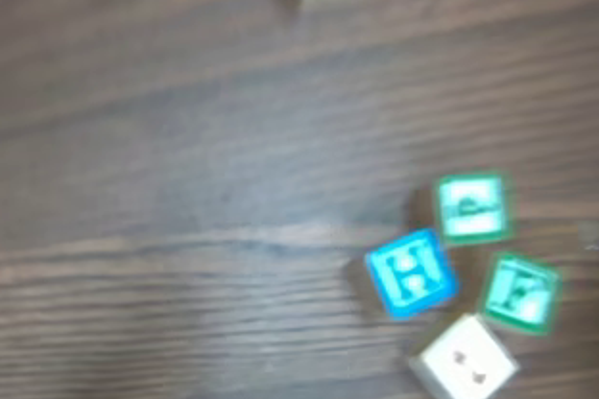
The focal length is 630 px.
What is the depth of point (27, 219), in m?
0.268
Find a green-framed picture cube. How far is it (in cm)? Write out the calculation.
Pixel: (523, 281)
Edge pixels: (486, 282), (556, 305)
Apparent span = sqrt((556 - 486)^2 + (305 - 282)^2) = 74 px
Real span: about 3.2 cm
Depth = focal length * real span / apparent span = 630 * 3.2 / 74 = 27.2 cm
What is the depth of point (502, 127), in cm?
30.7
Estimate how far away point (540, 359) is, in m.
0.299
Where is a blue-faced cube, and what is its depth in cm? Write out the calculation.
Pixel: (407, 265)
Edge pixels: (376, 290), (447, 259)
Apparent span = sqrt((447 - 376)^2 + (290 - 259)^2) = 77 px
Real span: about 3.4 cm
Depth = focal length * real span / apparent span = 630 * 3.4 / 77 = 27.8 cm
